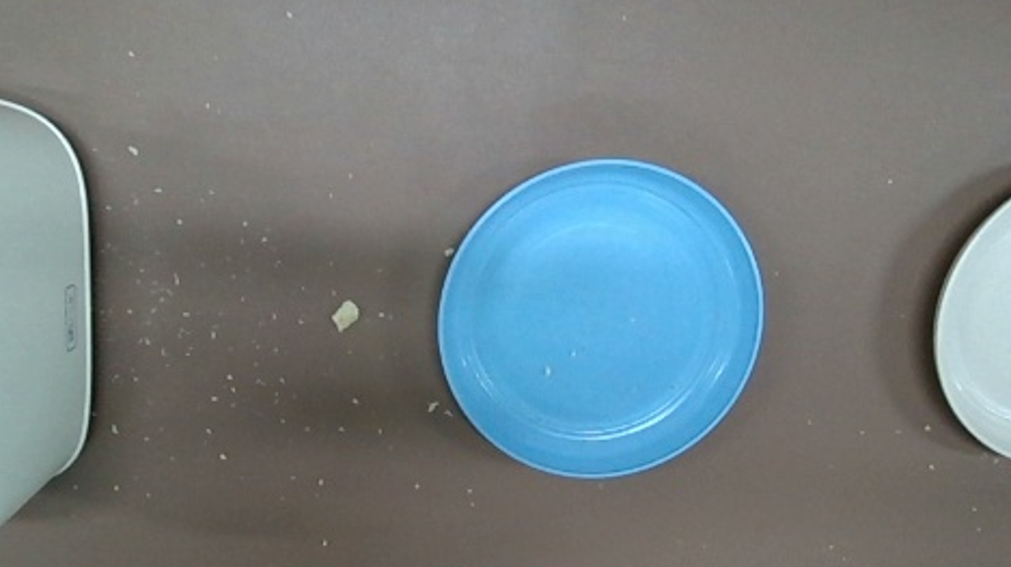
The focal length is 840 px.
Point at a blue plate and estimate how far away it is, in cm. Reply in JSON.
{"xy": [602, 294], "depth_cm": 52.2}
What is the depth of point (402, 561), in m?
0.566
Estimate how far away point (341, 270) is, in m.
0.515
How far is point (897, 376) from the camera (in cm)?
55.1
